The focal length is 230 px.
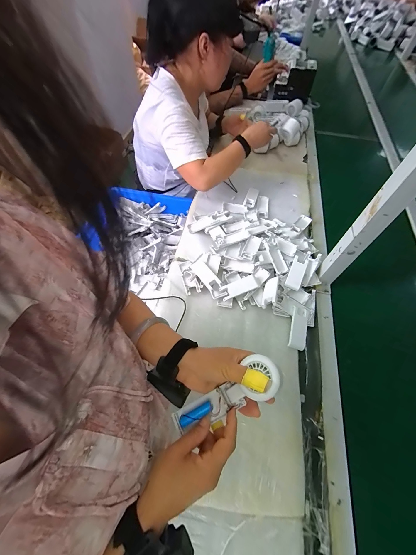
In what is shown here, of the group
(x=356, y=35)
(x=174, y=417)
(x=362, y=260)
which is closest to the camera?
(x=174, y=417)

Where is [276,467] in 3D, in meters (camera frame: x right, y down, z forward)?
(0.129, 0.356, 0.424)

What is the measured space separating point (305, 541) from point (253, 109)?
1439mm

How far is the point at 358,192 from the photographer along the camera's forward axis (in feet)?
4.118

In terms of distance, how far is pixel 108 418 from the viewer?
23.1 centimetres

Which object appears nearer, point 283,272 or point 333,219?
point 283,272

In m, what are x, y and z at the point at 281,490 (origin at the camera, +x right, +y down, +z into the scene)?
(0.131, 0.380, 0.403)

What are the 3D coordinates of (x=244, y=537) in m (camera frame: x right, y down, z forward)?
(0.061, 0.435, 0.377)

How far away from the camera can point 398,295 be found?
0.689 m

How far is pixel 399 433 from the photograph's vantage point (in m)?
0.652

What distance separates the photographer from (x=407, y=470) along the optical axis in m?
0.605

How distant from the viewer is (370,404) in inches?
28.01

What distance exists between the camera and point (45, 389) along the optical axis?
0.597 ft

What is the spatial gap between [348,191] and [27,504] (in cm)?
159.7

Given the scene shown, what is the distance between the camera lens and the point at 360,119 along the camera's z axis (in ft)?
3.883

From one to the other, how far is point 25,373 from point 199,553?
1.455 feet

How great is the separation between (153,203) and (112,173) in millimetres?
1473

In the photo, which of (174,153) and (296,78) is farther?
(296,78)

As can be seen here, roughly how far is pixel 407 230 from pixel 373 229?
0.411m

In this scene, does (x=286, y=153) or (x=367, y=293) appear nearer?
(x=367, y=293)

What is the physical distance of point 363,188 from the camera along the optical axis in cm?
121.9

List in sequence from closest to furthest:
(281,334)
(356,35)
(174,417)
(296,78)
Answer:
1. (174,417)
2. (281,334)
3. (296,78)
4. (356,35)

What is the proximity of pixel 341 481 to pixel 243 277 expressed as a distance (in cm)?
45.6
